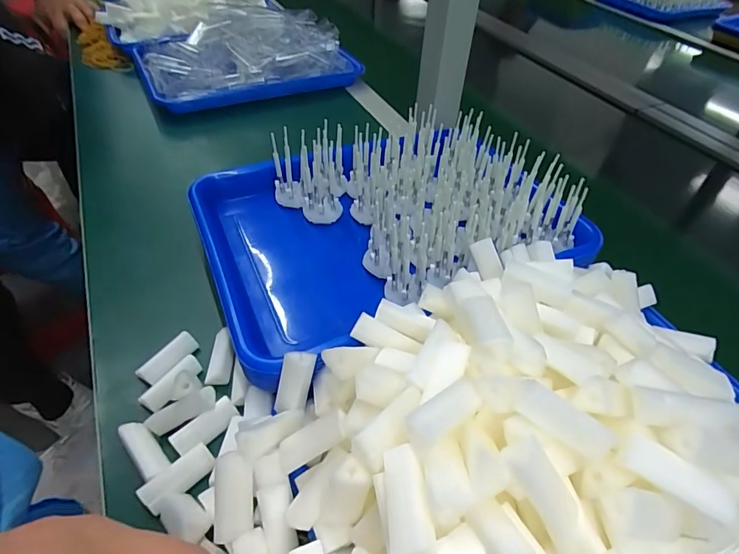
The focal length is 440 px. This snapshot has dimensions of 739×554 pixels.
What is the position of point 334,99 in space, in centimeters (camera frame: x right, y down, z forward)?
(-5.5, -28.4, 70.0)

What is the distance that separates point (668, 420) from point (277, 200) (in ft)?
1.233

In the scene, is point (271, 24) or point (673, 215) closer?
point (271, 24)

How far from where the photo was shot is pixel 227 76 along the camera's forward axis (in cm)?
66.8

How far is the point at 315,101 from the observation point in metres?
0.699

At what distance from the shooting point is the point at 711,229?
1.197 metres

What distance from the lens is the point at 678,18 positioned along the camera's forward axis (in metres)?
1.234

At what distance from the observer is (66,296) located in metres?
1.160

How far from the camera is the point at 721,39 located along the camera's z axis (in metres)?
1.107

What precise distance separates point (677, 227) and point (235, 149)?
1295 millimetres

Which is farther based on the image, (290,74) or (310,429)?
(290,74)

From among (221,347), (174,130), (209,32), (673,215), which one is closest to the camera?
(221,347)

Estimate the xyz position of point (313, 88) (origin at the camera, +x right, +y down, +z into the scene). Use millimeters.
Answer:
(-92, -313, 726)

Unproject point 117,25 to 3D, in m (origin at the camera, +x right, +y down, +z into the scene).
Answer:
(-0.471, -0.470, 0.835)

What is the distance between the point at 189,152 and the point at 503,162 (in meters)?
0.428

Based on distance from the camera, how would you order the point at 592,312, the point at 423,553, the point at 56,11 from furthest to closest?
the point at 56,11
the point at 592,312
the point at 423,553

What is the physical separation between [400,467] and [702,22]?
5.507ft

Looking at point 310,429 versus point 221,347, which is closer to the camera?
point 310,429

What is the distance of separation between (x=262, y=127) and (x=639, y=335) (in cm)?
55.7

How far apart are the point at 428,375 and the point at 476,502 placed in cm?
7.1

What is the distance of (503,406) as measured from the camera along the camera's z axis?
0.209 m

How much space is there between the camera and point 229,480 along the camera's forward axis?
256mm

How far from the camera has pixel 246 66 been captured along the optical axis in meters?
0.692
